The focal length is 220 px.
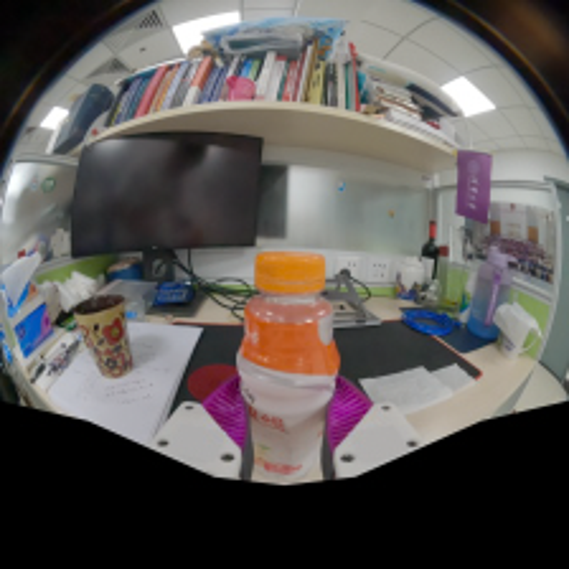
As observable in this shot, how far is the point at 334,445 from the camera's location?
6.7 centimetres

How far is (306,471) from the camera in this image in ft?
0.402

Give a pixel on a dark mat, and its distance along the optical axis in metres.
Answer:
[382, 344], 0.399 metres

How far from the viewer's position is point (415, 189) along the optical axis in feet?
2.172

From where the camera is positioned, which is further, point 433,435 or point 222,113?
point 222,113

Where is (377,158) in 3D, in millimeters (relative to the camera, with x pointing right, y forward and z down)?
(305, 610, -416)

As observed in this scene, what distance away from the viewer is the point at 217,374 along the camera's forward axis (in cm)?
29.8

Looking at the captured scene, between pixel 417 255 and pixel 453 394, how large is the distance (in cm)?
62.2

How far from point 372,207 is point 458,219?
0.347 meters

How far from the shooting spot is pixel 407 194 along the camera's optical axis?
2.185 feet

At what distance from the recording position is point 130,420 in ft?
0.535

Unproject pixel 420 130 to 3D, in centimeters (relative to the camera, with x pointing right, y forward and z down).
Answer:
(34.9, 38.3, -39.6)

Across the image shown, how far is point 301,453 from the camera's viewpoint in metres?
0.109

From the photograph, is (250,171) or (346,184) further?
(346,184)

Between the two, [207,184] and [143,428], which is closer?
[143,428]

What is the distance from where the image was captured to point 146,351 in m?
0.308

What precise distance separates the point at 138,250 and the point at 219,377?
1.355 feet

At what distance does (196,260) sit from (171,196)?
0.738ft
